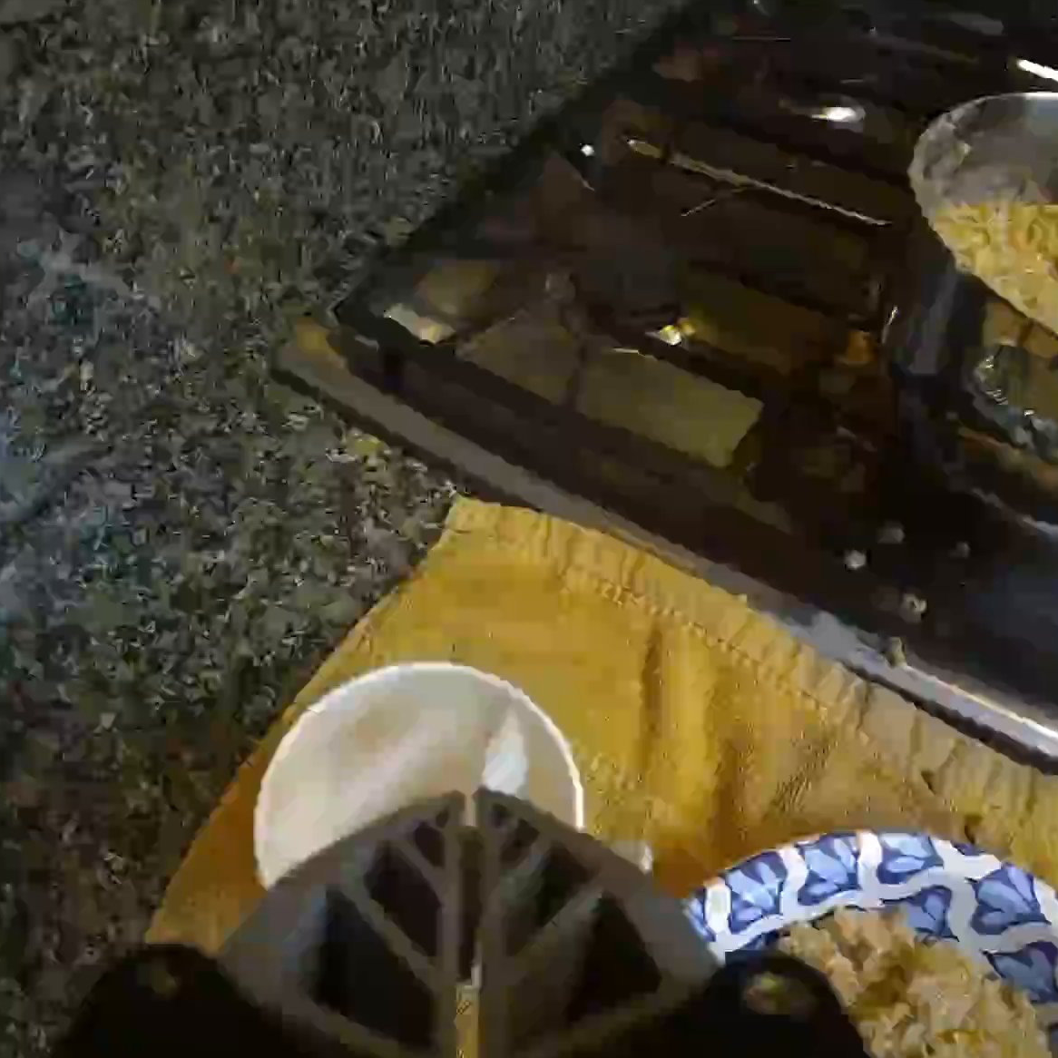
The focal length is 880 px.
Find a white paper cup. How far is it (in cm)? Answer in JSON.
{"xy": [402, 736], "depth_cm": 26.6}
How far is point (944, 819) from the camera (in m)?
0.317
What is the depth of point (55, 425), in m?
0.440
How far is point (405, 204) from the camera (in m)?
0.587
